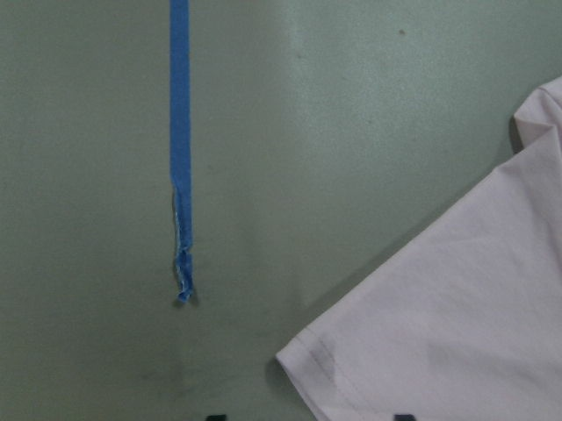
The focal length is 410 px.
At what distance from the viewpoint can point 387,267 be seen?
0.200 metres

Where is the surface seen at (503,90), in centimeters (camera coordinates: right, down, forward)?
(12.4, -6.8, 22.7)

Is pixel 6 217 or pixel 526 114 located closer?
pixel 6 217

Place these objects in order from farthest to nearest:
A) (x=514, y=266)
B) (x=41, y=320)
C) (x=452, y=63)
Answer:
(x=452, y=63), (x=514, y=266), (x=41, y=320)

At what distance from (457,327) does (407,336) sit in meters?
0.026

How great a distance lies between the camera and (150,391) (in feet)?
0.590

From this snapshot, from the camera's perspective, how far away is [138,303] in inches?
7.33

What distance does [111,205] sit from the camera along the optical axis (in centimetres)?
19.4

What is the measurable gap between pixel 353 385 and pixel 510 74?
0.189 meters

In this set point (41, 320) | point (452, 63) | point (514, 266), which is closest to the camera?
point (41, 320)

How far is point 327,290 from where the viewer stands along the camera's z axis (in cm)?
19.6

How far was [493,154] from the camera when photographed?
219 mm

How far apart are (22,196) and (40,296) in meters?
0.048

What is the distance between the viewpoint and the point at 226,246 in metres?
0.195

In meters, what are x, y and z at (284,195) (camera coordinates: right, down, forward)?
(0.002, -0.009, 0.203)

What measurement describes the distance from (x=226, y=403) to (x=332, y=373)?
0.163 feet

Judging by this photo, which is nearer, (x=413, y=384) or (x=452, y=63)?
(x=413, y=384)

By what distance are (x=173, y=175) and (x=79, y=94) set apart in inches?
2.48

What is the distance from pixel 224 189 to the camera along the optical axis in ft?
0.657

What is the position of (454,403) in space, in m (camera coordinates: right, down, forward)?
(0.081, 0.090, 0.191)

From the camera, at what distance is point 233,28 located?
0.218 meters

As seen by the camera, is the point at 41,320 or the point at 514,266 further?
the point at 514,266

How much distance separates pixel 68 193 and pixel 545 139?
0.250 meters
